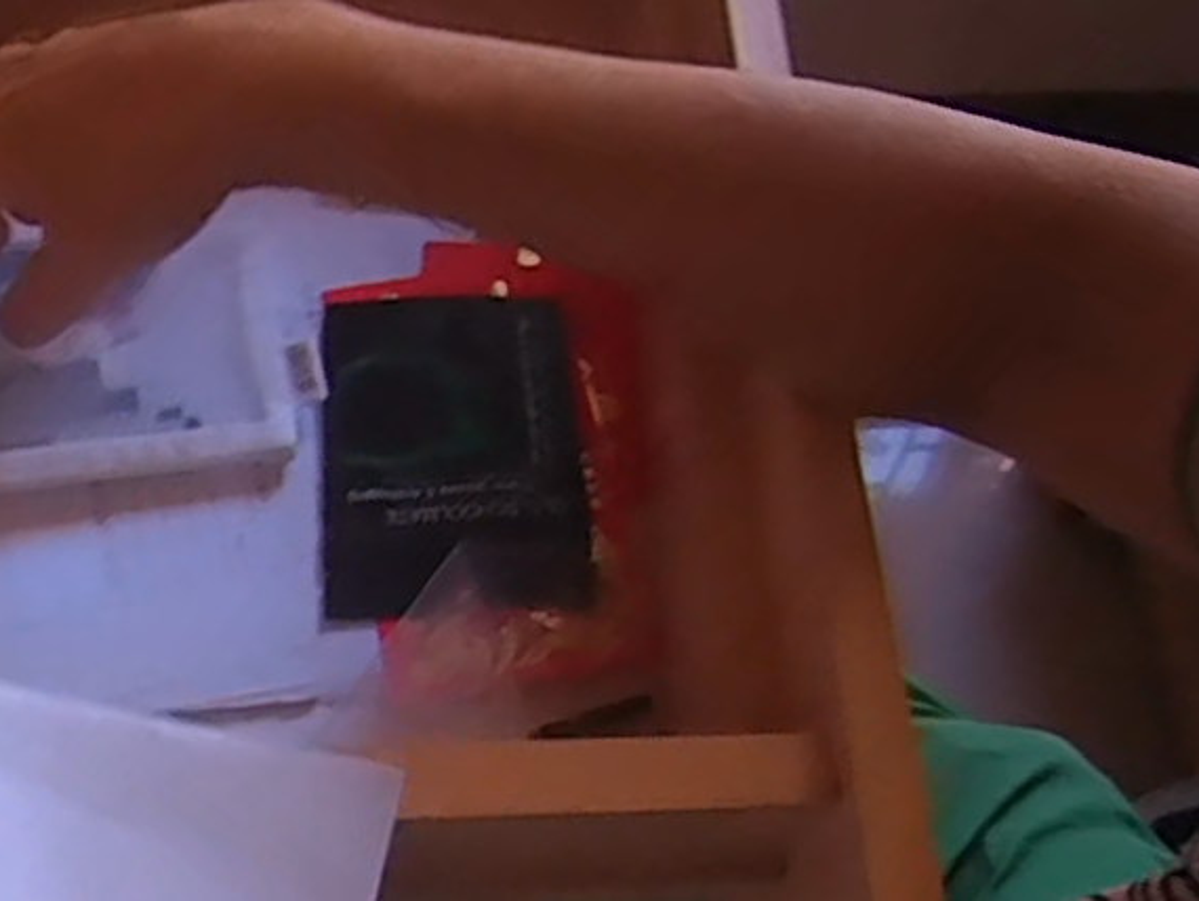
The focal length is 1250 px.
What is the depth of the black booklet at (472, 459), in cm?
44.2
